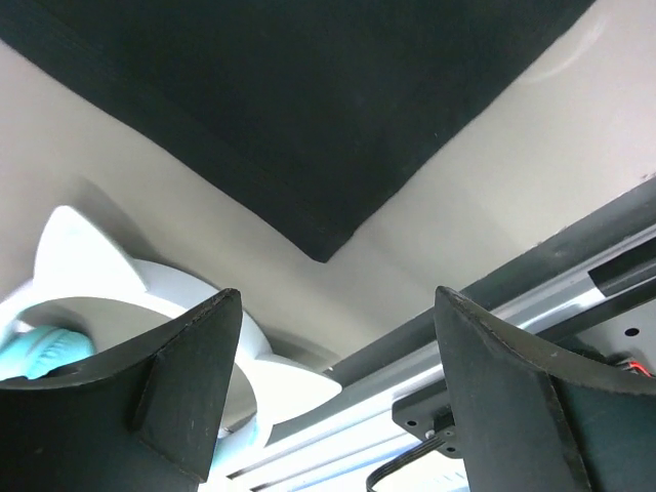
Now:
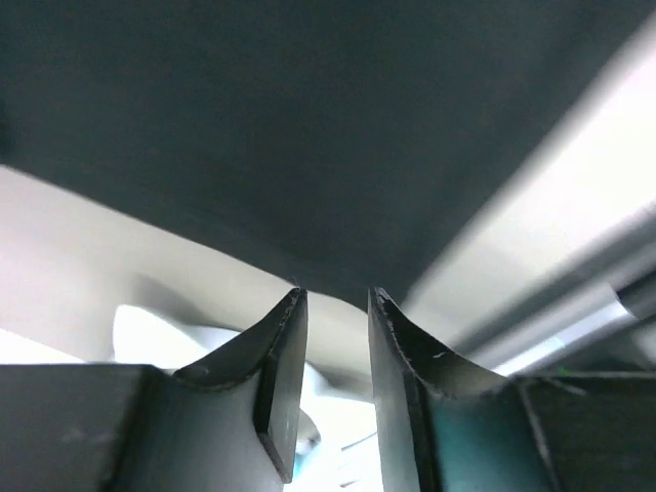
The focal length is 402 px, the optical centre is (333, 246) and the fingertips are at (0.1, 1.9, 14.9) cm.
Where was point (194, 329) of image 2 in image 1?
[138, 262]
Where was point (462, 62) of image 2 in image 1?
out of view
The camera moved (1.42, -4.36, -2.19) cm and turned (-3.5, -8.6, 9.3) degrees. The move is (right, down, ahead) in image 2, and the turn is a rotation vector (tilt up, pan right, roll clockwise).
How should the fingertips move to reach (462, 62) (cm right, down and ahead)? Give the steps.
Match in image 1: out of view, so can't triangulate
Depth by eye ≈ 13.0 cm
Right of the camera = (x − centre x) × depth / focal length = (462 − 333) × 13.0 / 402 = 4.2 cm
Down from the camera = (y − centre y) × depth / focal length = (62 − 246) × 13.0 / 402 = -6.0 cm
Offset = (right, down, depth) − fingertips = (4.2, -6.0, 13.0) − (0.1, 1.9, 14.9) = (4.1, -7.9, -1.9) cm
Between the fingers? no
